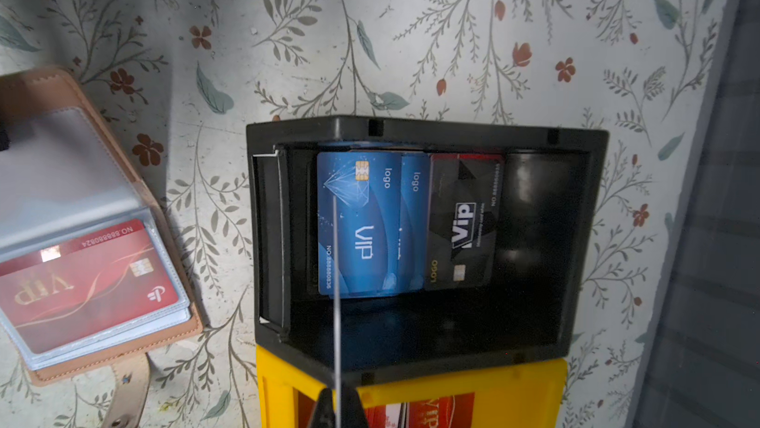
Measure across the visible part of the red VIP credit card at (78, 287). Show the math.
Physical span ≈ 5.4 cm
Opposite edges: (63, 242), (95, 333)
Span in pixels = sqrt((95 - 63)^2 + (333 - 242)^2) = 96 px
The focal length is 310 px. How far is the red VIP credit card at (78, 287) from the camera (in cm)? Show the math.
Depth = focal length * physical span / span in pixels = 310 * 5.4 / 96 = 17.4 cm
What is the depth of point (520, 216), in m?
0.201
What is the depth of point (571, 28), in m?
0.222
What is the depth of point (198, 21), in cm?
17.5
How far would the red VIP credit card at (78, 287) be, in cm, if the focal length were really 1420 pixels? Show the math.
Depth = focal length * physical span / span in pixels = 1420 * 5.4 / 96 = 79.9 cm
